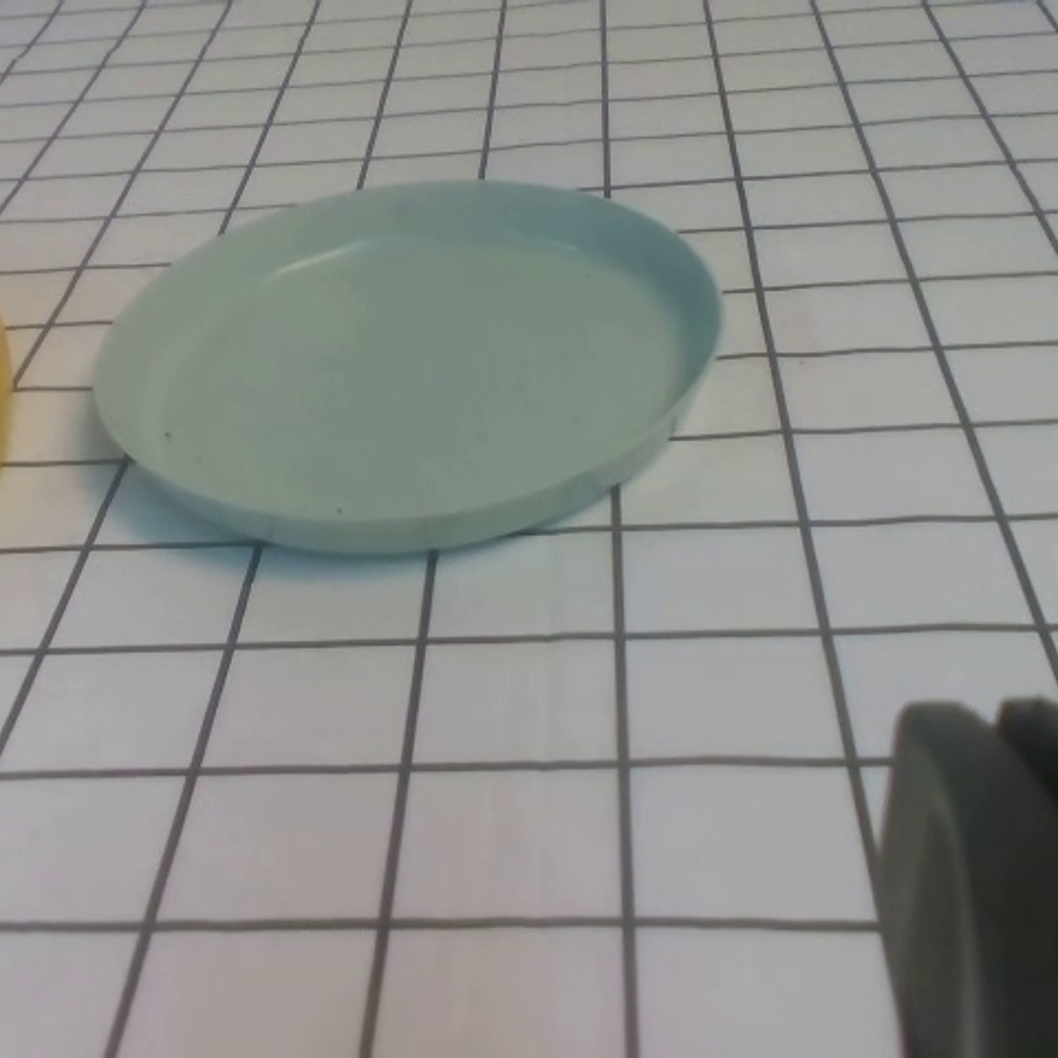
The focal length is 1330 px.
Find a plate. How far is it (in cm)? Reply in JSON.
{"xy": [413, 364], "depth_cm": 41.9}
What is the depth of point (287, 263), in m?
0.464
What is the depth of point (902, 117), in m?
0.536
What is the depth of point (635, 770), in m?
0.293
